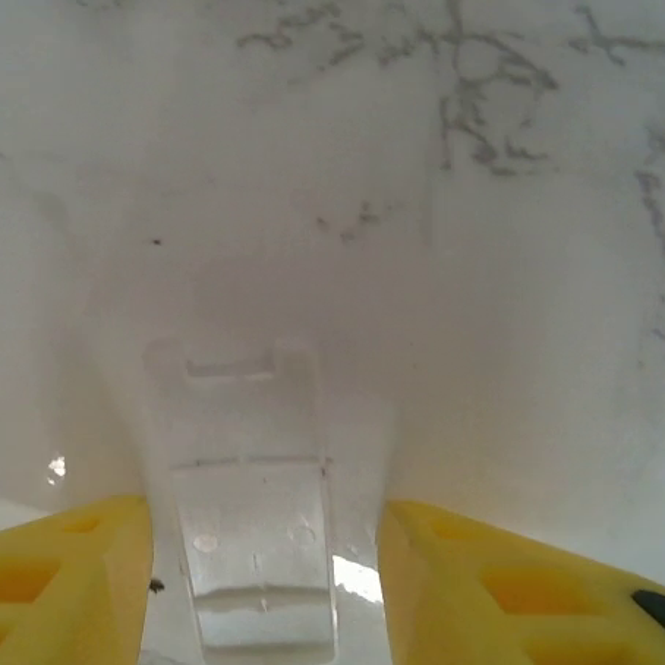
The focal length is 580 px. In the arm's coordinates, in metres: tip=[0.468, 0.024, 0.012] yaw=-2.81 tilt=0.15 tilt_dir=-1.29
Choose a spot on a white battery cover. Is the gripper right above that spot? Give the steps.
White battery cover: at (257, 548)
Spot straight below the gripper: (267, 527)
Gap right in the picture ≈ -0.001 m
Gap up in the picture ≈ -0.004 m
Picture right, in the arm's axes = (cos(yaw), sin(yaw)) = (cos(-2.81), sin(-2.81)) = (-0.946, -0.326)
Picture up, in the arm's axes = (-sin(yaw), cos(yaw)) = (0.326, -0.946)
Move = gap right × picture right + gap up × picture up = -0.001 × (-0.946, -0.326) + (-0.004) × (0.326, -0.946) = (0.000, 0.004) m
Target = tip + move = (0.468, 0.024) + (0.000, 0.004) = (0.468, 0.028) m
Distance to move = √(0.000² + 0.004²) = 0.004 m
Lined up (within 0.02 m)? 0.004 < 0.02, so yes
